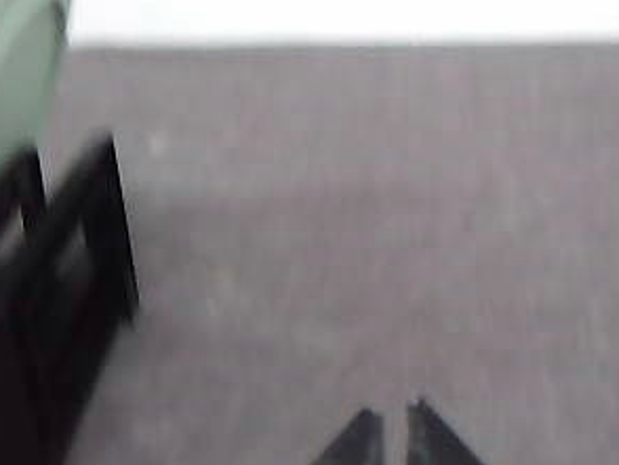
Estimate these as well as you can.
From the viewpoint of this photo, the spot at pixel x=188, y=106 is 617 millimetres away.
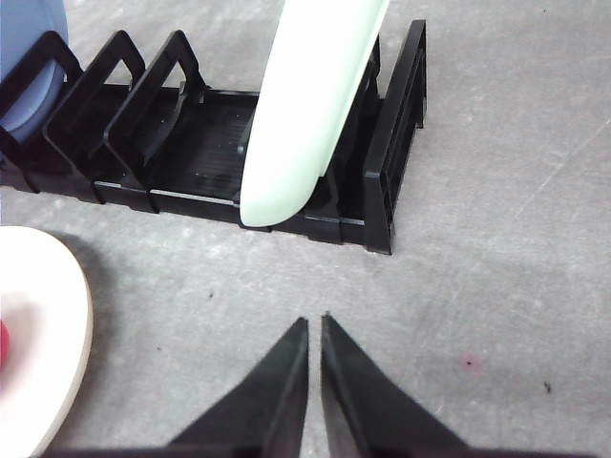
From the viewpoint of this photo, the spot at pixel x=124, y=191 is 316 millimetres away.
